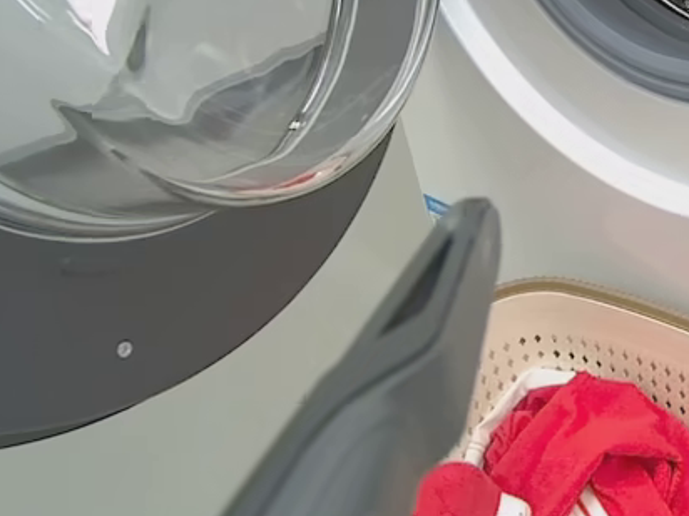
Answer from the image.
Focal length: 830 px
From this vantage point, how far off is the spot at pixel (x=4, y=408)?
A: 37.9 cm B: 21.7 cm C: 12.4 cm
A: 37.9 cm
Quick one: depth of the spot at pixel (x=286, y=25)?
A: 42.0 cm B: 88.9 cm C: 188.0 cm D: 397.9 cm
A: 42.0 cm
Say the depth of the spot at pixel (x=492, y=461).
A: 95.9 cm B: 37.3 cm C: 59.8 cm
C: 59.8 cm
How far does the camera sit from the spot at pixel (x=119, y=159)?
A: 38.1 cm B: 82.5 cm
A: 38.1 cm
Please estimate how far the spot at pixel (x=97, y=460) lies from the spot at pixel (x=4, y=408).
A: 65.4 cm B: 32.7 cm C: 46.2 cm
C: 46.2 cm
